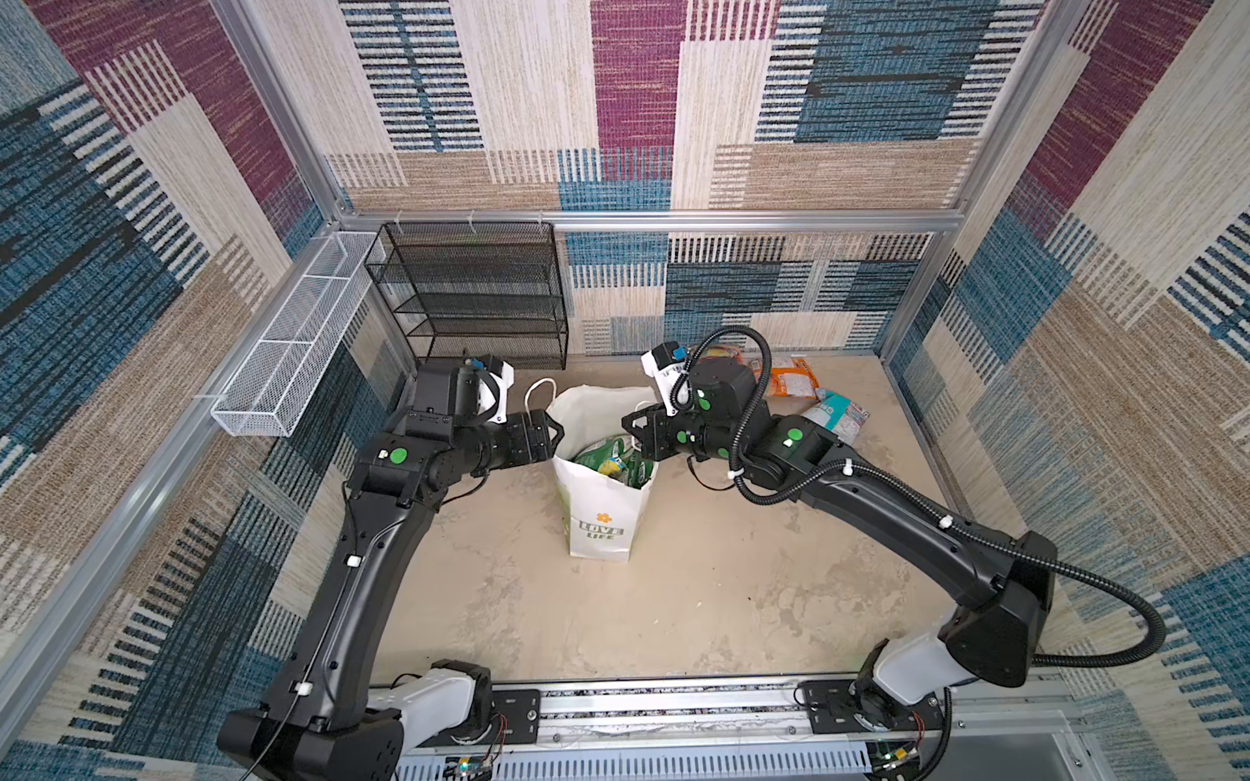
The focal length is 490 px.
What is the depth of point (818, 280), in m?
1.14
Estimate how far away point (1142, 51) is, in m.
0.64
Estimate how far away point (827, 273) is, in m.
1.12
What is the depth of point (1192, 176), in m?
0.58
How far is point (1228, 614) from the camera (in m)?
0.56
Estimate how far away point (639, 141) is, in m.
0.88
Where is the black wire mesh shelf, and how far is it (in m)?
(471, 295), 1.129 m
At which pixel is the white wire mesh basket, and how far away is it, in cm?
(269, 394), 71.1 cm
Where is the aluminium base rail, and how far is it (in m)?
(713, 732), 0.739 m
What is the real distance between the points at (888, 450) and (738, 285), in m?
0.49
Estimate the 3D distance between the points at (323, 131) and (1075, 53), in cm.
119.8
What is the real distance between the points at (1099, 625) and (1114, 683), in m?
0.07
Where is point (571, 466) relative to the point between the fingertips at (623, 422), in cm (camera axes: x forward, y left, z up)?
1.5, 7.7, -6.7
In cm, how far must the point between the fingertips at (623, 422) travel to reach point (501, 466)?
18.8
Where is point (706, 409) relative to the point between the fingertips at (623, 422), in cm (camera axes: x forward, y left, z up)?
-16.5, -9.6, 2.0
